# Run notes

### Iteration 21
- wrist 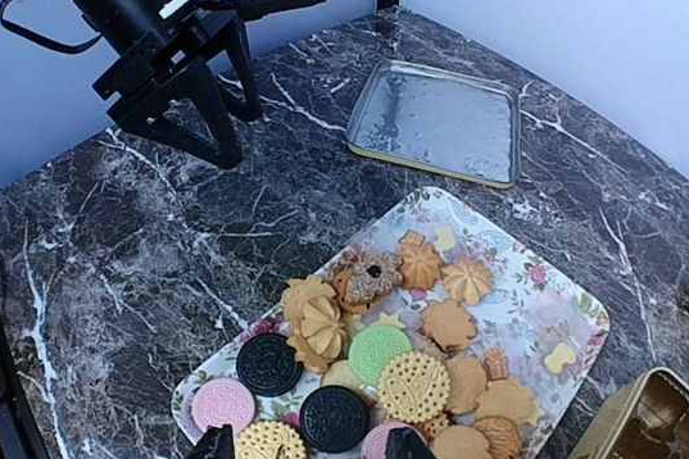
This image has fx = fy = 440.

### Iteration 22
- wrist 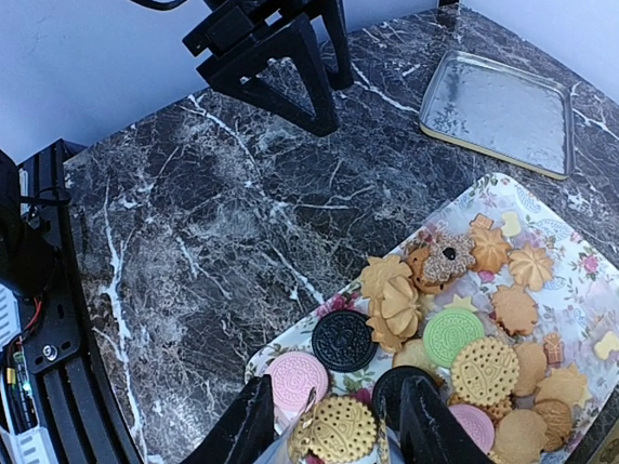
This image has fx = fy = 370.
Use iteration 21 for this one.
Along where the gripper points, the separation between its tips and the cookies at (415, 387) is 13 cm.
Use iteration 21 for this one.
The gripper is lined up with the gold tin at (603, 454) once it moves 18 cm right and 13 cm down.
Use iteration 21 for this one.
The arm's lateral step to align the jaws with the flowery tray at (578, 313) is 22 cm right.
